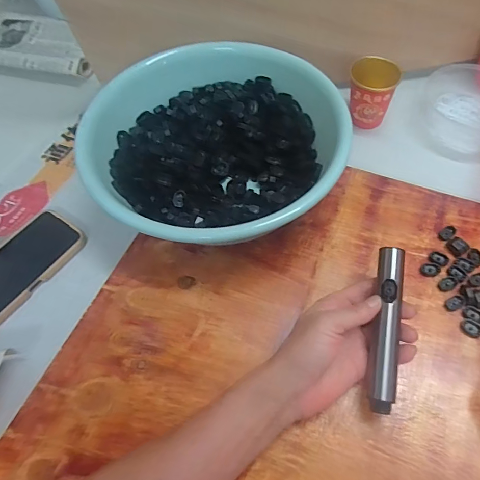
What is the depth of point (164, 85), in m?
0.418
